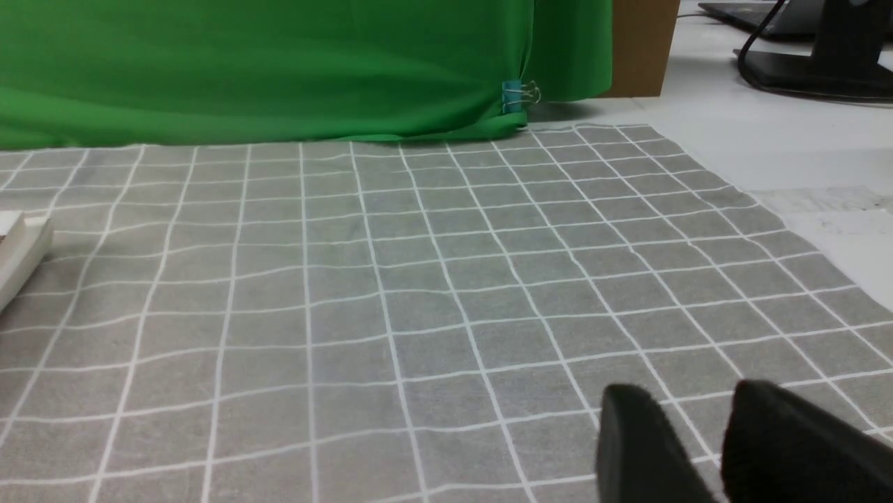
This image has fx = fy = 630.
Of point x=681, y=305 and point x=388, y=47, point x=681, y=305 is lower.
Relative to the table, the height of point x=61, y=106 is 35 millimetres.
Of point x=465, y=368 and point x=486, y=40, point x=465, y=368 is lower.
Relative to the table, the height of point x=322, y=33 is 95 millimetres.
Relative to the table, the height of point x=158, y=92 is 45 millimetres.
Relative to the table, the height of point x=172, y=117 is 23 millimetres.
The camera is 227 millimetres above the table.
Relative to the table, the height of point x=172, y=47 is 84 millimetres.
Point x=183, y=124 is 17 millimetres above the table.
